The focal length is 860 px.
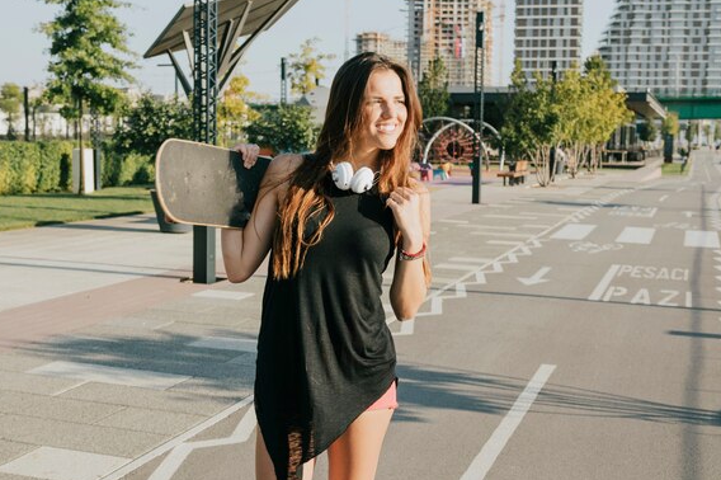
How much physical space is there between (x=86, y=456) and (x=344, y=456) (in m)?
2.94

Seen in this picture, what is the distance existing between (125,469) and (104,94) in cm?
2254

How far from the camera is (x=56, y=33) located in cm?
2590

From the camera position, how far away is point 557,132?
3443cm

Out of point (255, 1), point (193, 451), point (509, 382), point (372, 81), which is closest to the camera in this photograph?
point (372, 81)

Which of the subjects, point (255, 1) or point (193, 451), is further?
point (255, 1)

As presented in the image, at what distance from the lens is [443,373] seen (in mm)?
7182

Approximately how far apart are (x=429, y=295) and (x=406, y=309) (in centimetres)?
832

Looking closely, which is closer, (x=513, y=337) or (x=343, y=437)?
(x=343, y=437)

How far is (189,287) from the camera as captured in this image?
36.1 ft

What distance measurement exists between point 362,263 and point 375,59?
62cm

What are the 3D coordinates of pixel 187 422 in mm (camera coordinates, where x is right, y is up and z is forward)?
(-1153, -1213, 5695)

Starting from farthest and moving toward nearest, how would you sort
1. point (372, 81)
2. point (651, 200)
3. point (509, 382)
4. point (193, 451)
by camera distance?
point (651, 200)
point (509, 382)
point (193, 451)
point (372, 81)

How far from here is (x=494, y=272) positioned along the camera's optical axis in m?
13.0

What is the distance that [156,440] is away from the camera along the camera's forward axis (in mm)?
5314

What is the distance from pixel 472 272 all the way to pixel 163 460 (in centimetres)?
848

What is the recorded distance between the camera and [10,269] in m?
12.0

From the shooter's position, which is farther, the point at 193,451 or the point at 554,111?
the point at 554,111

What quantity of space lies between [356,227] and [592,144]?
53.1 meters

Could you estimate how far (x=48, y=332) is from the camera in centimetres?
831

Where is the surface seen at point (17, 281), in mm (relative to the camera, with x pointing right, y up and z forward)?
(-4474, -538, 11097)

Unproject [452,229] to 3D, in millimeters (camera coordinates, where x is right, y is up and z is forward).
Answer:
(2044, 240, 19047)

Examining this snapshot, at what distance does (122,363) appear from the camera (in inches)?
282
